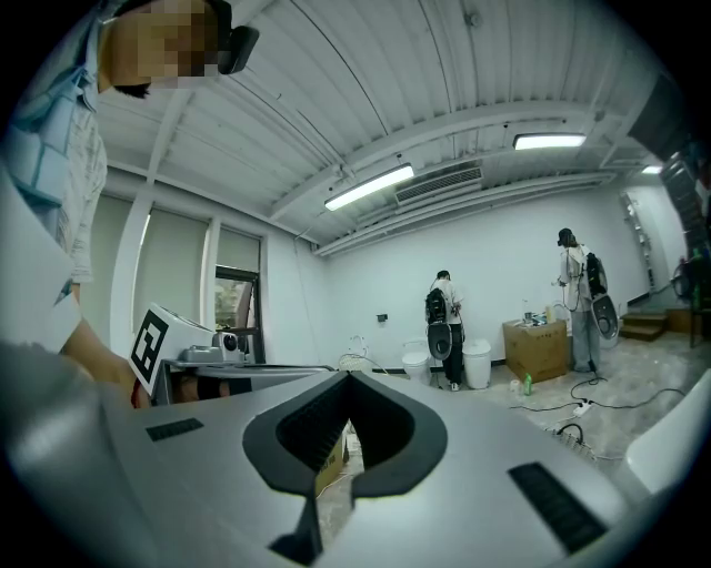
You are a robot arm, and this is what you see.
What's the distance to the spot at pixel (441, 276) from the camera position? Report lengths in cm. That's 215.0cm.
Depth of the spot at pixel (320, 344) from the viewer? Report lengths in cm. The depth is 296.8cm.
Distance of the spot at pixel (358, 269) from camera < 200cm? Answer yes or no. No.
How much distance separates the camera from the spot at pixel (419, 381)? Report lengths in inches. I'd say 75.7in.
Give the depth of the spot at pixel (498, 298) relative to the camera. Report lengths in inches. Close to 81.2in.
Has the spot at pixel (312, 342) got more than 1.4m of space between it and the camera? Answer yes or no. Yes.
